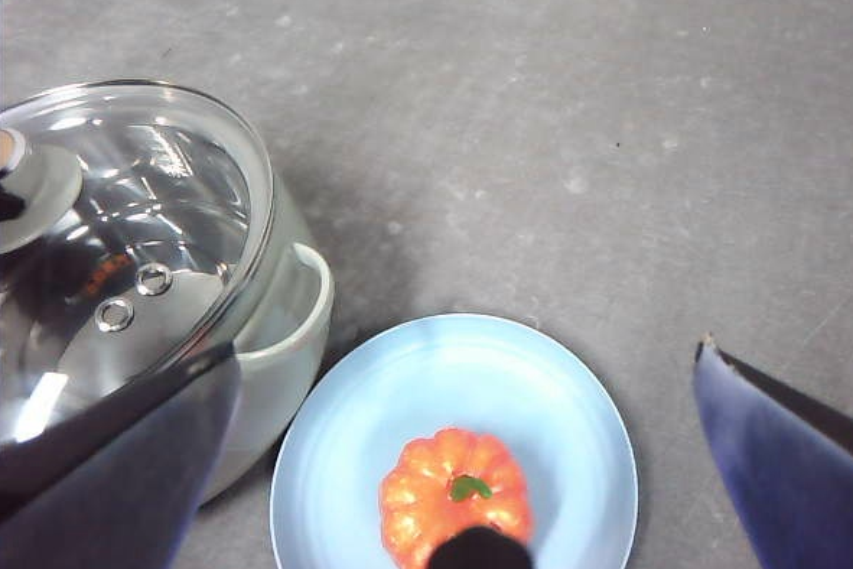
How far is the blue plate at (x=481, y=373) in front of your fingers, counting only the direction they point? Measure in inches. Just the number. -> 9.3
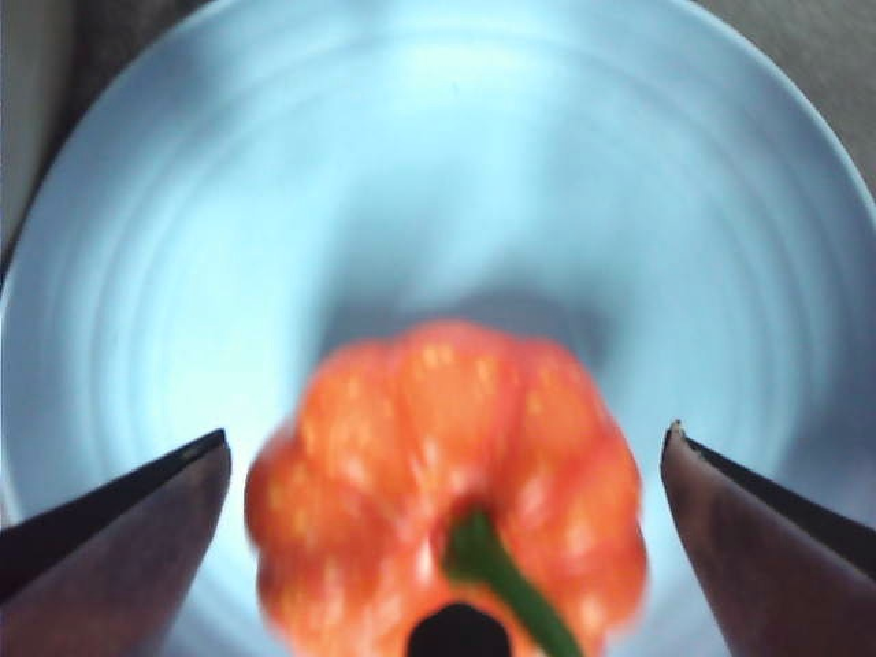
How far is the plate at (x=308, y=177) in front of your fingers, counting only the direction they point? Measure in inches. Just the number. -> 1.8
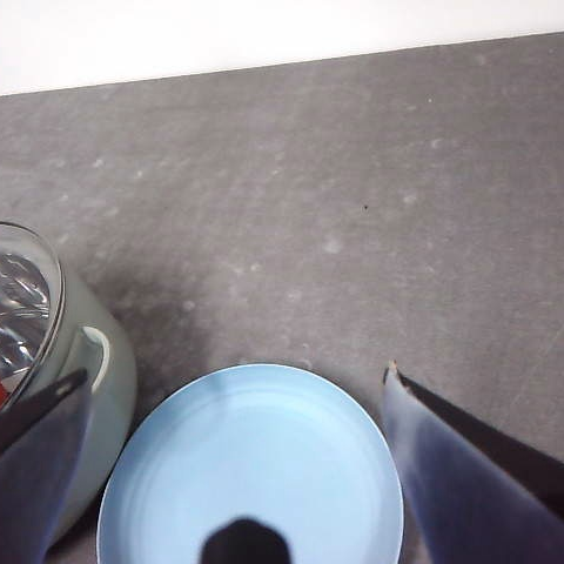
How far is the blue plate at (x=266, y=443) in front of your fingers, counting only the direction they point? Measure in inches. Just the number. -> 7.8
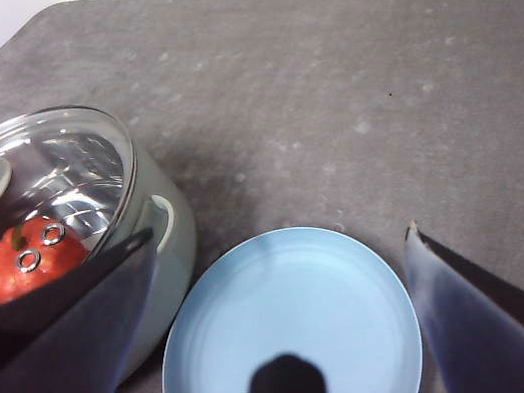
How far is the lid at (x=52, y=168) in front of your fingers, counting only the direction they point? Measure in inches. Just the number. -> 11.3
